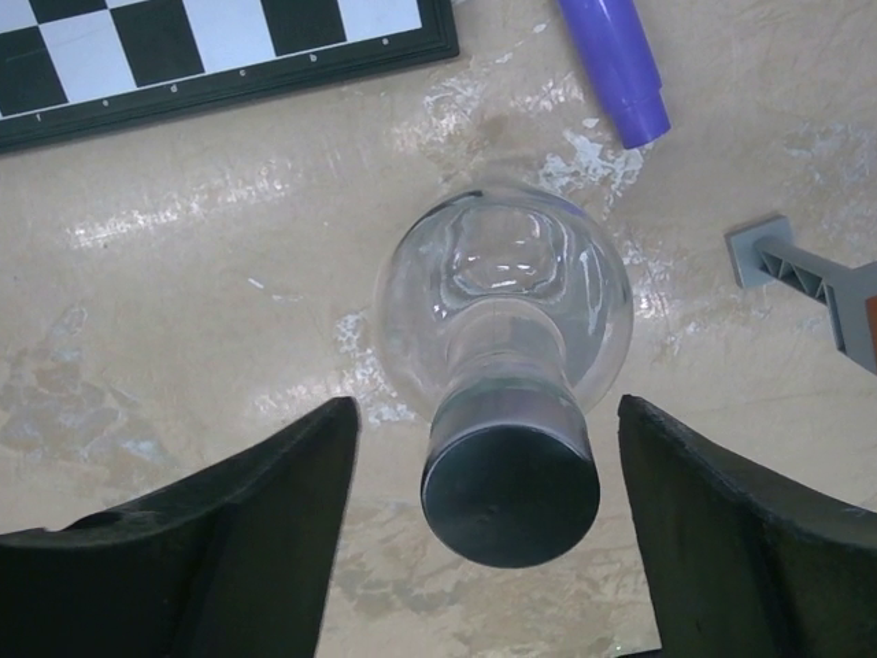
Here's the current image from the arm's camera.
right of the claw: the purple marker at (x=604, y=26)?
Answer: Yes
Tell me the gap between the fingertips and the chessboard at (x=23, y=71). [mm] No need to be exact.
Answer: 306 millimetres
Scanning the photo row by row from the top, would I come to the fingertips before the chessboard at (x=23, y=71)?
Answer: No
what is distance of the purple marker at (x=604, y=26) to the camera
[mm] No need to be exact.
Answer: 269 millimetres
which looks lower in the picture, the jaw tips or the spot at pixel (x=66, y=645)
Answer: The spot at pixel (x=66, y=645)
